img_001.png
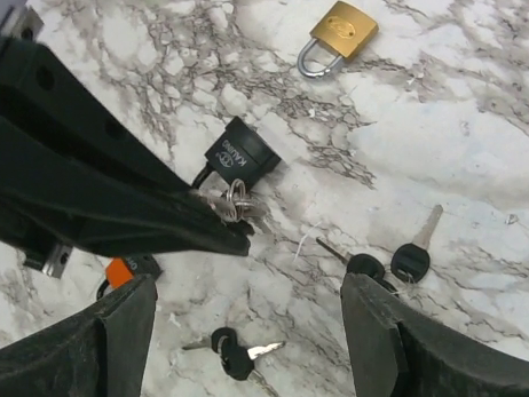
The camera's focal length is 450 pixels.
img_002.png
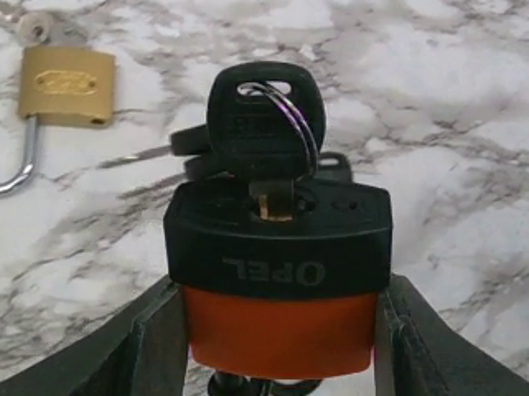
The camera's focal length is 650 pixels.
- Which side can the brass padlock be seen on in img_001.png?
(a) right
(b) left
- (a)
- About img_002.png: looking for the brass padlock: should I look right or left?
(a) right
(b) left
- (b)
